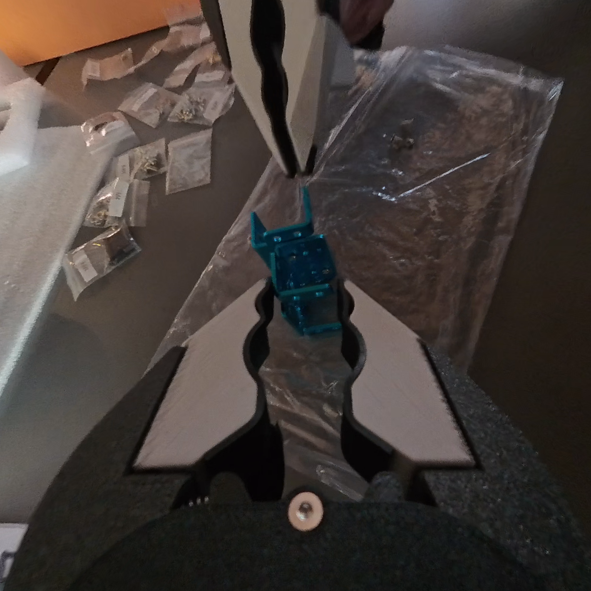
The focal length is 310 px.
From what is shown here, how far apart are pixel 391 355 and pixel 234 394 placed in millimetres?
45

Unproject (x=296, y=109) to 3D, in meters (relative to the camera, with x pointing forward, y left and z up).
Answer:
(0.159, -0.001, 0.093)

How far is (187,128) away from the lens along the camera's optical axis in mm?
287

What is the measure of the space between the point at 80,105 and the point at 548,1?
1.401ft

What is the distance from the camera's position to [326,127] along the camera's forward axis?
0.806 feet

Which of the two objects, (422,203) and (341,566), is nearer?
(341,566)

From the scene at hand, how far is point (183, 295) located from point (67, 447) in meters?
0.116

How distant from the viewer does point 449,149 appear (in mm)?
211

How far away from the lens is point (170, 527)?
4.9 cm

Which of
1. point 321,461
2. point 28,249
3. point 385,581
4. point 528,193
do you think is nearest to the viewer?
point 385,581

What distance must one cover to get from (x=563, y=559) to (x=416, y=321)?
13.3 centimetres

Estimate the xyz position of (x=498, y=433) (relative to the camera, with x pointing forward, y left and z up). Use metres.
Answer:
(0.065, -0.045, -0.030)

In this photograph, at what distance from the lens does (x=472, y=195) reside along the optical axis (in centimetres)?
19.4

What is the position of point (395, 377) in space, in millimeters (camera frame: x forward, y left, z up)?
(80, -27, -22)

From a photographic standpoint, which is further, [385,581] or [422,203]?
[422,203]

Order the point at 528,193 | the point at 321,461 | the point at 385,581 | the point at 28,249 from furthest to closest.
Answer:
the point at 28,249
the point at 528,193
the point at 321,461
the point at 385,581

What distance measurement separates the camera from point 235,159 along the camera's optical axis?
25.7cm

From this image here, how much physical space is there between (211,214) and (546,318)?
0.225 metres

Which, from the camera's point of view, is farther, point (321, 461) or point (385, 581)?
point (321, 461)

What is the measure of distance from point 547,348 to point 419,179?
0.419 ft

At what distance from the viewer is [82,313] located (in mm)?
233

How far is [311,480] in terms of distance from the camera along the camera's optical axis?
0.154 meters

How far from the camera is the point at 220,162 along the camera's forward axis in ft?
0.852
